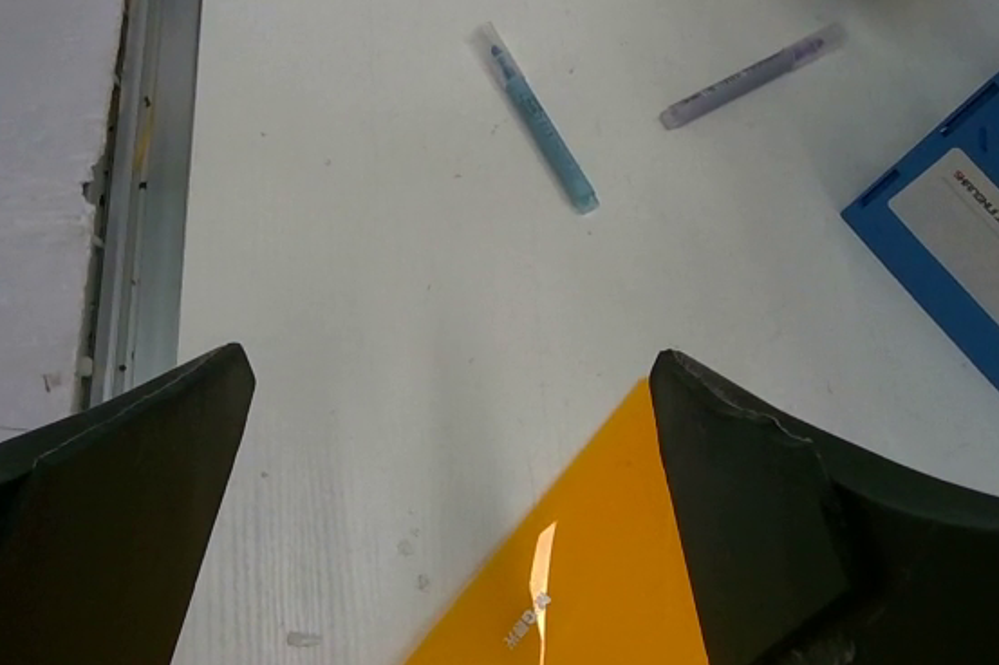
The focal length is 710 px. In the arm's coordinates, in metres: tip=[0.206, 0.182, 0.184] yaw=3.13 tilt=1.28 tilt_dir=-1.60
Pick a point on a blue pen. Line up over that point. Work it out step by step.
Blue pen: at (564, 168)
Spot straight below the gripper: (440, 476)
Error right in the picture ≈ 0.057 m
Error up in the picture ≈ 0.149 m
Picture right, in the arm's axes = (cos(yaw), sin(yaw)) = (cos(3.13), sin(3.13)) = (-1.000, 0.012)
Picture up, in the arm's axes = (-sin(yaw), cos(yaw)) = (-0.012, -1.000)
Move = error right · picture right + error up · picture up = 0.057 · (-1.000, 0.012) + 0.149 · (-0.012, -1.000) = (-0.059, -0.148) m
Target = tip + move = (0.206, 0.182) + (-0.059, -0.148) = (0.147, 0.034) m
Length of the move = √((-0.059)² + (-0.148)²) = 0.159 m
Lined up before moving (within 0.02 m)? 0.159 ≥ 0.02, so no
